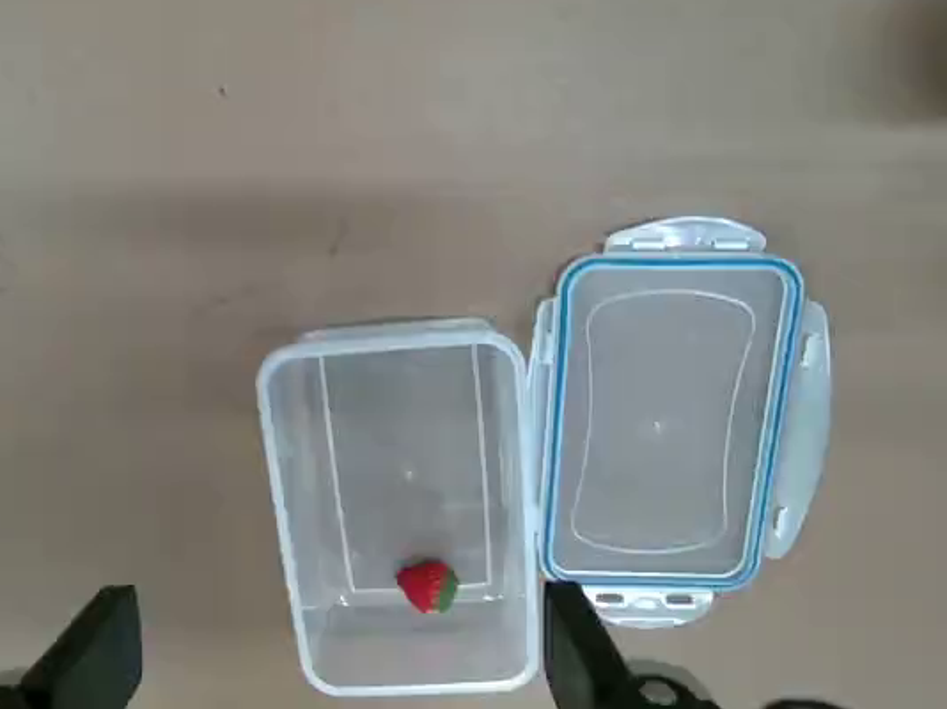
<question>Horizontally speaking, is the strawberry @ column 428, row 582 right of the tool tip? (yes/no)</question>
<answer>Yes</answer>
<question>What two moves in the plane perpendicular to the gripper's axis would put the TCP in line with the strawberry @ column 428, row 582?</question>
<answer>Right: 34 mm and down: 118 mm</answer>
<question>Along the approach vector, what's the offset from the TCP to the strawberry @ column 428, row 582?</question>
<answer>Approx. 249 mm</answer>
